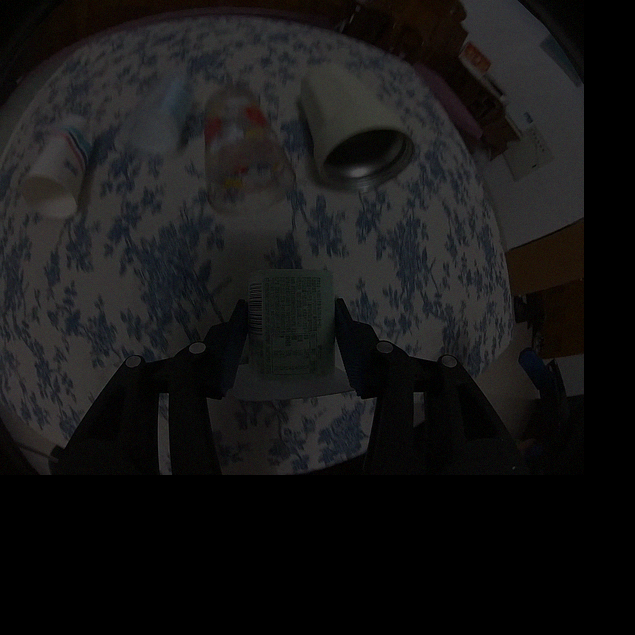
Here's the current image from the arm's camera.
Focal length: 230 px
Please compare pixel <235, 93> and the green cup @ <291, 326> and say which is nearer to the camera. the green cup @ <291, 326>
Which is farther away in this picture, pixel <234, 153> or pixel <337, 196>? pixel <337, 196>
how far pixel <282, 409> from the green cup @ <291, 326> about 0.109 metres
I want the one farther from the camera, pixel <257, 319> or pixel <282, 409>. pixel <282, 409>
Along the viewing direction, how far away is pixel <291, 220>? about 0.194 metres
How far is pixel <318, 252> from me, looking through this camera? about 0.193 metres
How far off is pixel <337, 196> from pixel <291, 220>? about 0.056 metres
